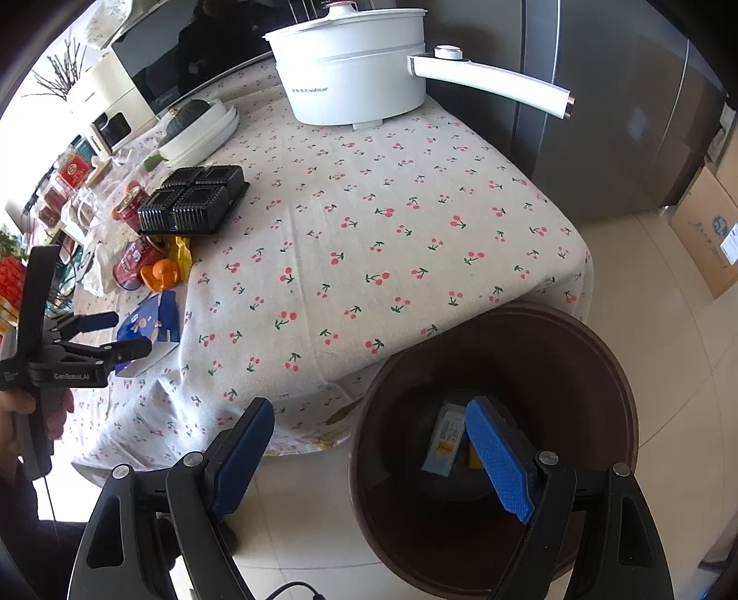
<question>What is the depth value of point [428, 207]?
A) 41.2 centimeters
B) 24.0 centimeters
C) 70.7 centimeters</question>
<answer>B) 24.0 centimeters</answer>
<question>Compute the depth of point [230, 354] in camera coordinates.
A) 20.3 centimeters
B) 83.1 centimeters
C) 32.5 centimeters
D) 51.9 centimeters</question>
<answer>A) 20.3 centimeters</answer>
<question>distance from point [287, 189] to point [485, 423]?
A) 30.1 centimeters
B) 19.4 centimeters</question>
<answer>A) 30.1 centimeters</answer>
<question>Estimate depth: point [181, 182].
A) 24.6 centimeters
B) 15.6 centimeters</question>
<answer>A) 24.6 centimeters</answer>
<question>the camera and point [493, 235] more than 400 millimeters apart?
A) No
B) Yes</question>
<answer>A) No</answer>
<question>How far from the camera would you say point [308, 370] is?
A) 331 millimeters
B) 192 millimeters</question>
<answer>B) 192 millimeters</answer>
